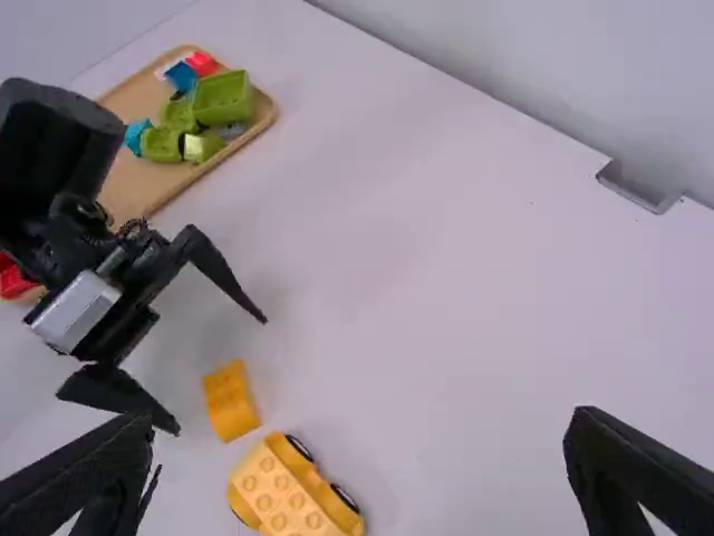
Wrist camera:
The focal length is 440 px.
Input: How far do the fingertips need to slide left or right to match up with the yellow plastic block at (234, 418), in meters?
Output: 0.097 to the left
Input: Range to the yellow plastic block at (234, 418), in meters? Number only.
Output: 0.337
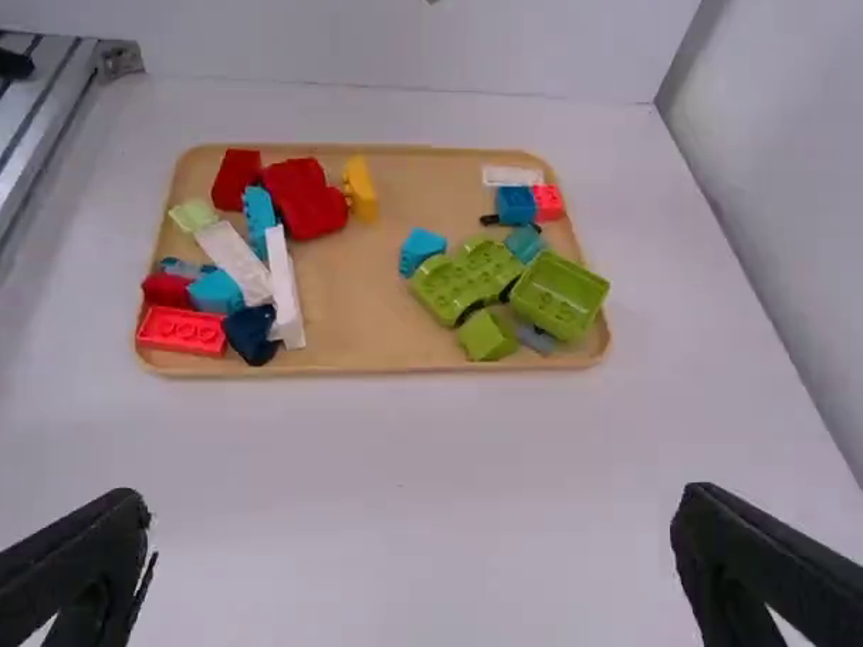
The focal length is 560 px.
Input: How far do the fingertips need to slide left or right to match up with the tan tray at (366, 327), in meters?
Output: 0.038 to the left
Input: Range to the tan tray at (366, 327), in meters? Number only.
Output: 0.454
